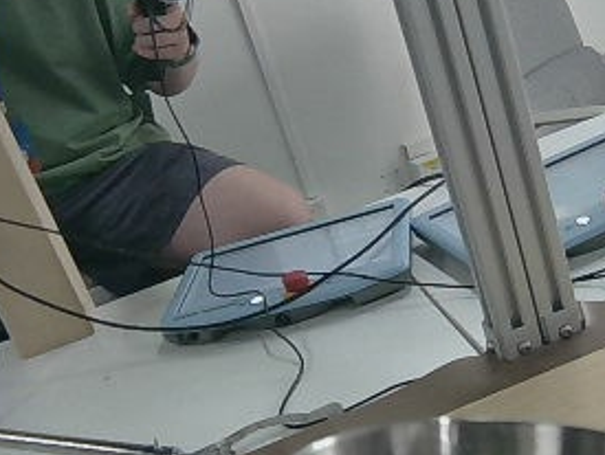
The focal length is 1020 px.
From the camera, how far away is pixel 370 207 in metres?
1.313

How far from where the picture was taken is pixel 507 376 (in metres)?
0.684

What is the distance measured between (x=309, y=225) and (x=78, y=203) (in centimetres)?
44.8

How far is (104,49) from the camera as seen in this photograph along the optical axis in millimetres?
1658

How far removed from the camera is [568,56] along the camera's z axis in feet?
7.544

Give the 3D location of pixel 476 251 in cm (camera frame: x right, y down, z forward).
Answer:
(11.6, 1.6, 67.9)

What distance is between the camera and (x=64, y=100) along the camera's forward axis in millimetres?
1626

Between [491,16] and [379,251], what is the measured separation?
22.27 inches

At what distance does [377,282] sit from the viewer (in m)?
1.113

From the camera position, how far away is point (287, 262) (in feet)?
4.011

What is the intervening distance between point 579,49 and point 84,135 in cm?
123.0

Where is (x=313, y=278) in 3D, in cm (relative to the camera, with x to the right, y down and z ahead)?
(1.3, 5.6, 114.1)

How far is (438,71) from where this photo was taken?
63.7 centimetres

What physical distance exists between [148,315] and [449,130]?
0.724m

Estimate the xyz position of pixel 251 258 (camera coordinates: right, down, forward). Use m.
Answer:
(-0.062, 0.038, 1.273)

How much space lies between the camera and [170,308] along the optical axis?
3.997 feet

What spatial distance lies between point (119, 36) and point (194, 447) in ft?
2.889
